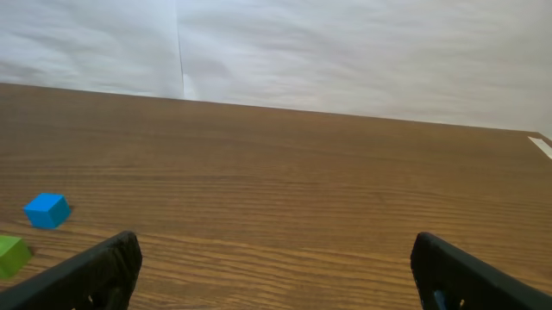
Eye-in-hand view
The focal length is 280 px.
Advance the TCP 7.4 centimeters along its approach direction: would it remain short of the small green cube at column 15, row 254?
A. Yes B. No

A. Yes

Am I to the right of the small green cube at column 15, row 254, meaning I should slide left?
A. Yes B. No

A. Yes

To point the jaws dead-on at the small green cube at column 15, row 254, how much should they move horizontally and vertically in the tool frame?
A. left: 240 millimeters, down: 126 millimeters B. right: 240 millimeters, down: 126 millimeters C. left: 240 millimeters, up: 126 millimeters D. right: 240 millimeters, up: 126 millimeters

A. left: 240 millimeters, down: 126 millimeters

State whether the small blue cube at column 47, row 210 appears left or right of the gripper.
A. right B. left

B. left

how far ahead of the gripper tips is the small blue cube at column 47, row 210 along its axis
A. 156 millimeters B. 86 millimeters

A. 156 millimeters

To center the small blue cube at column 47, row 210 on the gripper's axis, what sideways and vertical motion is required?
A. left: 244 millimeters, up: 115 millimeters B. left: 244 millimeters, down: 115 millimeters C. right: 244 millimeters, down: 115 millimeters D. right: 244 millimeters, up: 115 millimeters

B. left: 244 millimeters, down: 115 millimeters

